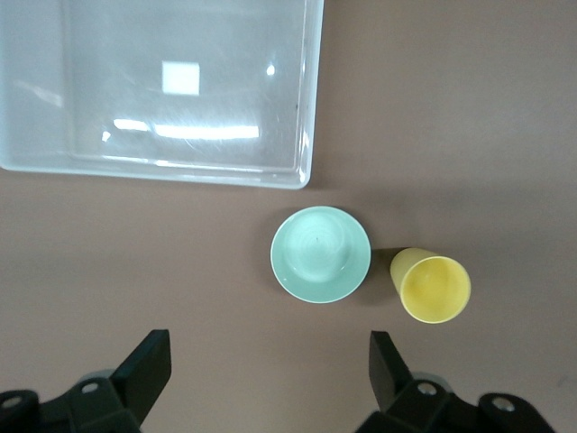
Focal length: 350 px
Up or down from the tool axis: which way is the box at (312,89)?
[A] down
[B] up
B

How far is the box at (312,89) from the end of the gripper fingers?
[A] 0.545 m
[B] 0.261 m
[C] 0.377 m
B

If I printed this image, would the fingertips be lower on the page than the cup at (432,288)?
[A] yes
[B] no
A

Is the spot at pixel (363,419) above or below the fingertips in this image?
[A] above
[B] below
B

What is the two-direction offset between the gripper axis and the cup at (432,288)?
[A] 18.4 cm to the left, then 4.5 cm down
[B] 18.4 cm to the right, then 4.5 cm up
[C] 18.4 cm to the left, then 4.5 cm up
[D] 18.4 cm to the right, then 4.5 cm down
D

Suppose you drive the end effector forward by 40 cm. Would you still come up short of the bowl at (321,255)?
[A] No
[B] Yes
A

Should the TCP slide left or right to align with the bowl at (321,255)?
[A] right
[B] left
A

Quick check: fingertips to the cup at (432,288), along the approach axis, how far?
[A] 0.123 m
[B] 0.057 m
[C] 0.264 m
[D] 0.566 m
C

